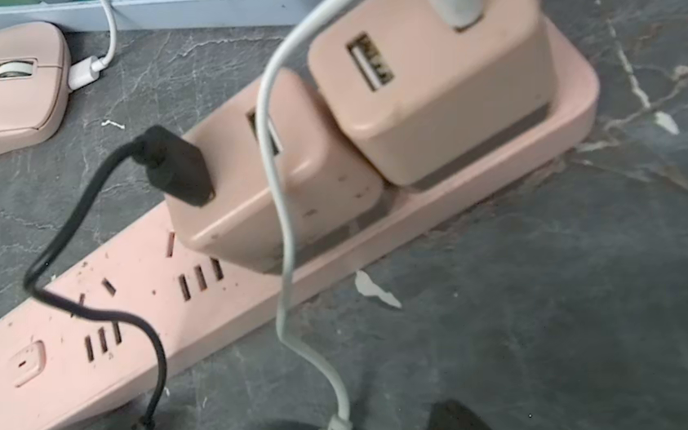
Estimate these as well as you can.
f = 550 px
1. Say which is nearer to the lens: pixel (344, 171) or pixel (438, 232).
pixel (344, 171)
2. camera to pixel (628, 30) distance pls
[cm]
16.7 cm
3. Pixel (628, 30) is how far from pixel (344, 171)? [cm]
9.7 cm
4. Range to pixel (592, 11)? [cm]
17.1 cm
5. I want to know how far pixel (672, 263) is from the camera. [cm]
15.6 cm
